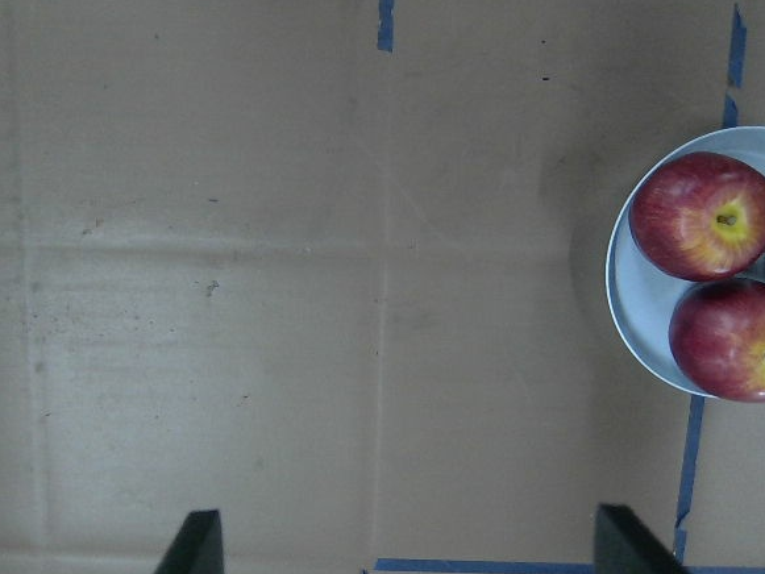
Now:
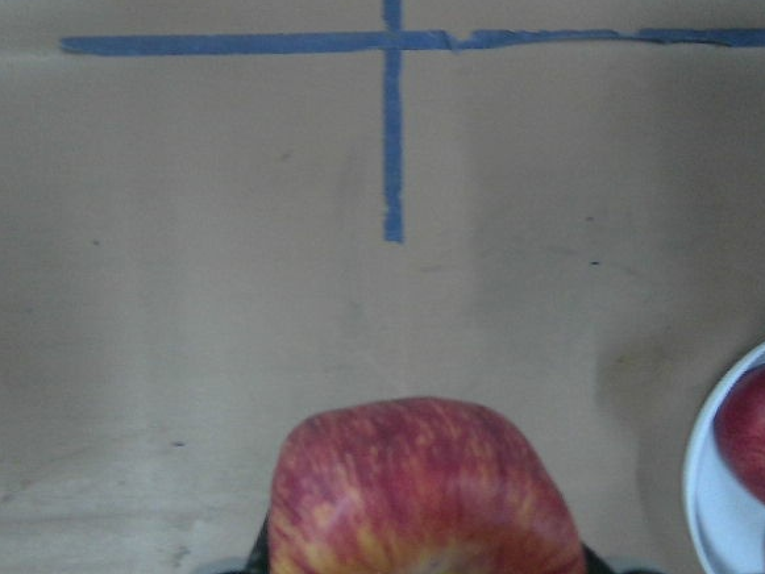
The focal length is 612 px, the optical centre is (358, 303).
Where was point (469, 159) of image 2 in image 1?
out of view
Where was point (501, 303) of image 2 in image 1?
[468, 106]
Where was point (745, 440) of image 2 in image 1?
[643, 209]
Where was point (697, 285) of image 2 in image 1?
[629, 102]
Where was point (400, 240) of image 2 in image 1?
[390, 49]
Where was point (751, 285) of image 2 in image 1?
[674, 105]
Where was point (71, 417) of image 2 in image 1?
[135, 173]
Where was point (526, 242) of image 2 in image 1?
[491, 58]
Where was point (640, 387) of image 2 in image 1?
[576, 184]
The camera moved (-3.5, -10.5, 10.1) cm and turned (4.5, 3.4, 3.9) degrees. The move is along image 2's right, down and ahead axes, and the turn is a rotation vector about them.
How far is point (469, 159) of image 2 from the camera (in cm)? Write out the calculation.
Match in image 1: out of view, so can't triangulate
Depth ≈ 32.1 cm
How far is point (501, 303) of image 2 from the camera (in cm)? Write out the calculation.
Match in image 1: (468, 106)
Lens distortion: small
Corrected for the turn = (468, 106) rotated by (-4.5, -3.4, -3.9) degrees = (417, 154)
Disparity in y = 154 − 303 = -149 px
Pixels from centre = 154 − 303 = -149 px
Depth = (focal length × move down − pixels from centre × move ahead) / disparity = (612 × (-10.5) − (-149) × 10.1) / (-149) = (-6426 − (-1504.9)) / (-149) = -4921.1 / (-149) = 33.0 cm
